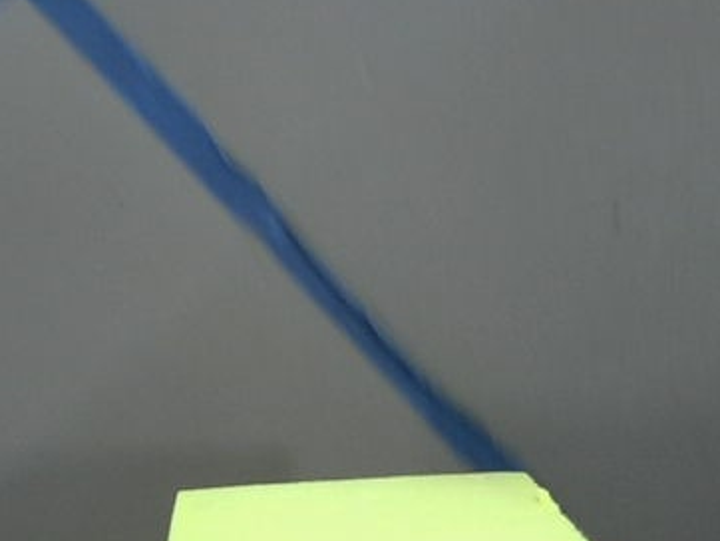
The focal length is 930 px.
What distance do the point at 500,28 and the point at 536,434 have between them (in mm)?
97

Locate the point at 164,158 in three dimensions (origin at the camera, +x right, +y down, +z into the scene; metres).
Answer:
(-0.045, -0.026, 0.210)

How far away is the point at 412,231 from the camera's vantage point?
0.719 feet

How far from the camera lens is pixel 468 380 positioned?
0.223m

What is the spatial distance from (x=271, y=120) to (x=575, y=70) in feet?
0.243

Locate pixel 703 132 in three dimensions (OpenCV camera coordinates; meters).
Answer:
(0.083, -0.034, 0.228)

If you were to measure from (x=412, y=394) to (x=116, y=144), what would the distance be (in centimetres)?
9.0

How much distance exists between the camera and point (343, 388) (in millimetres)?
218

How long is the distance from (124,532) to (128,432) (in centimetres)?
2.3

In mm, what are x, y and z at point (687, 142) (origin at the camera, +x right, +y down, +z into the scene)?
(79, -31, 228)

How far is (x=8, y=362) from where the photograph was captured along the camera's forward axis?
0.677ft

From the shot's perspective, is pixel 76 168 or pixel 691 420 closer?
pixel 76 168

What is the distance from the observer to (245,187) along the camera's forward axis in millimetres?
213

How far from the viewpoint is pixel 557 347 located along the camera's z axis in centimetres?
22.5

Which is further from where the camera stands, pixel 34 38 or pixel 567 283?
pixel 567 283

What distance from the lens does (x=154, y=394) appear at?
0.694ft

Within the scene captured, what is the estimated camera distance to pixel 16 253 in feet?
0.675

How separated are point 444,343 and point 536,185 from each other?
4.3 cm

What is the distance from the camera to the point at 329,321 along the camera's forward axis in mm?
217

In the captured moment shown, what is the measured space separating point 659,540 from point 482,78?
120 mm
